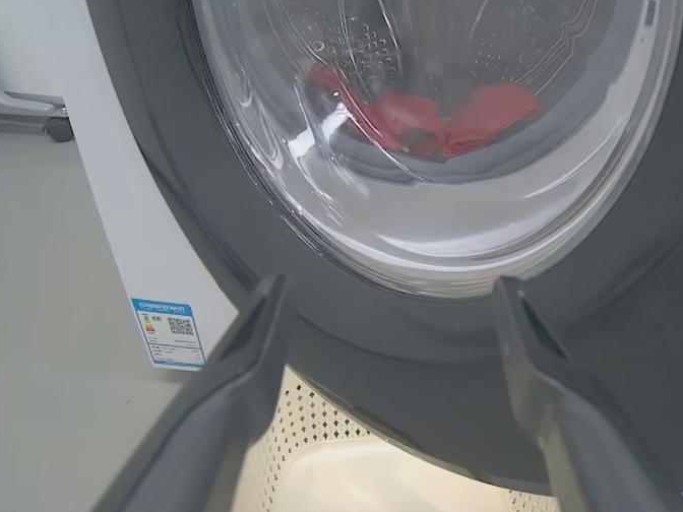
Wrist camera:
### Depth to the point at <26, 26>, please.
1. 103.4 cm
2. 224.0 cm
1.

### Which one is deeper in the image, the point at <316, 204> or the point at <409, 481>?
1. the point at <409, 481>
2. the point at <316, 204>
1.

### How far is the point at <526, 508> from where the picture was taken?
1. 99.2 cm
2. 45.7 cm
2.

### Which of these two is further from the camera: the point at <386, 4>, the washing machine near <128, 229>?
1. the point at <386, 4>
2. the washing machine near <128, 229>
2.

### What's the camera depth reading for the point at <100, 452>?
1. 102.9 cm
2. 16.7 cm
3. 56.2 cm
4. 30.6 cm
3.

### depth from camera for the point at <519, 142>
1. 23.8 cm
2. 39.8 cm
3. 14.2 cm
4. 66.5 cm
2.

